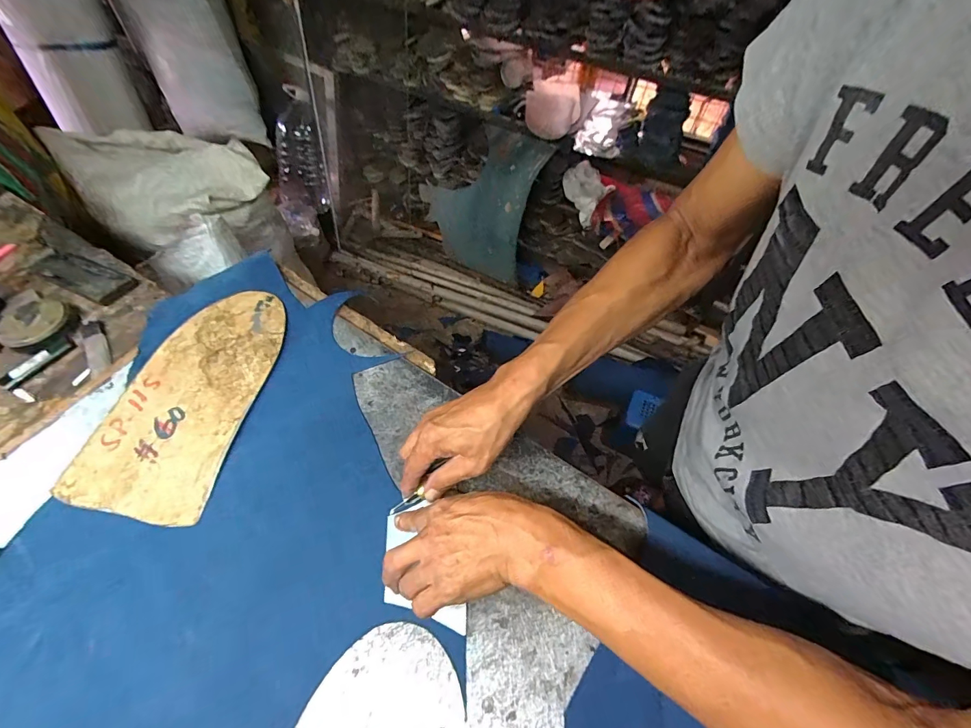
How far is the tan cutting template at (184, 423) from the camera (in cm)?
46.5
